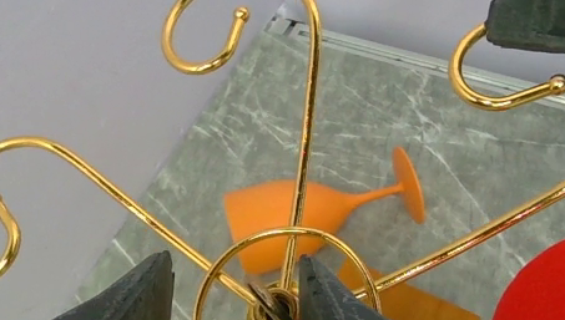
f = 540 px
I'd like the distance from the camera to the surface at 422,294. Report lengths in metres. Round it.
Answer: 0.46
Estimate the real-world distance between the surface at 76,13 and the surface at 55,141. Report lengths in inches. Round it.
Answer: 4
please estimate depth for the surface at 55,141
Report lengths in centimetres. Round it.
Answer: 47
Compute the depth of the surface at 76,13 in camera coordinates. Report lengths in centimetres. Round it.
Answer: 45
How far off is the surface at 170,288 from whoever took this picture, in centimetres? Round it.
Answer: 14
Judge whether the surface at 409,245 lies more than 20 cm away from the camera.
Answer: Yep.
